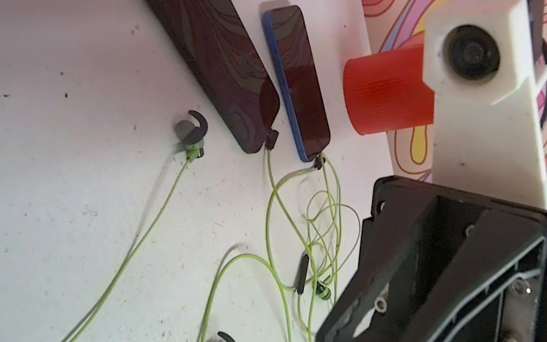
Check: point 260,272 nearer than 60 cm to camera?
Yes.
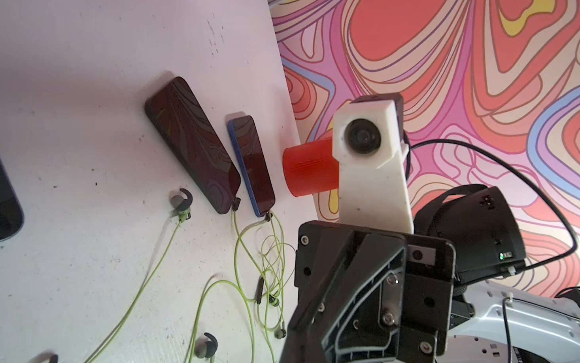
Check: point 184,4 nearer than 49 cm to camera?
Yes.
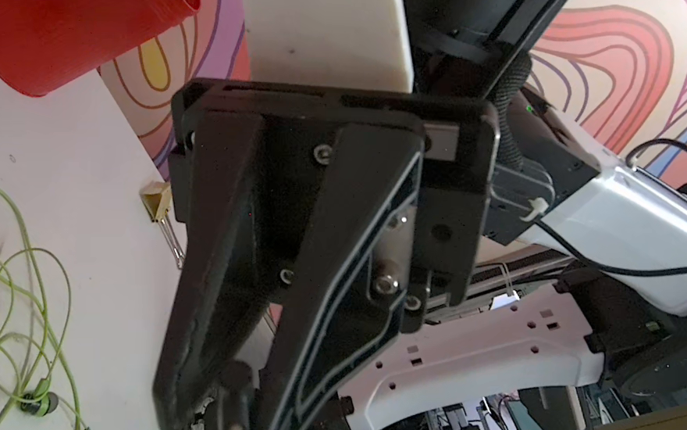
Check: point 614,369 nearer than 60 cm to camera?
Yes.
